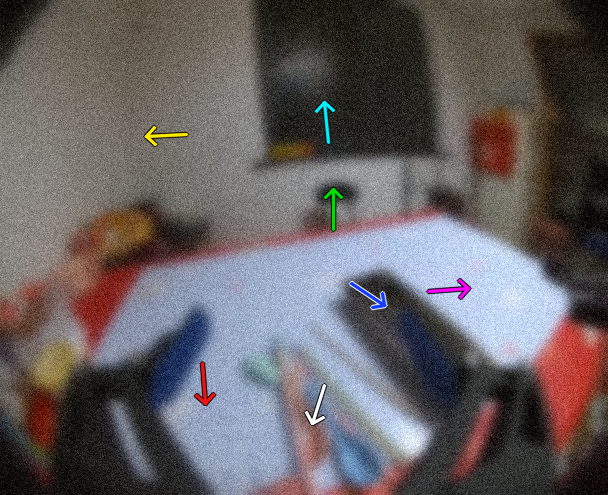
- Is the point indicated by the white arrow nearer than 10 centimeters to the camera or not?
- No
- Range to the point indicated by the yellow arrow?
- 104 centimeters
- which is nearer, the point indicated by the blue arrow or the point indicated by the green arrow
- The point indicated by the blue arrow
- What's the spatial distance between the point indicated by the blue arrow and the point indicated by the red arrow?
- 33 centimeters
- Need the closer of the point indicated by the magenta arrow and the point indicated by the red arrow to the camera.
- The point indicated by the red arrow
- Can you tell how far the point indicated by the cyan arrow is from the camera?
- 134 centimeters
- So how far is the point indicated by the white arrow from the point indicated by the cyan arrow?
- 160 centimeters
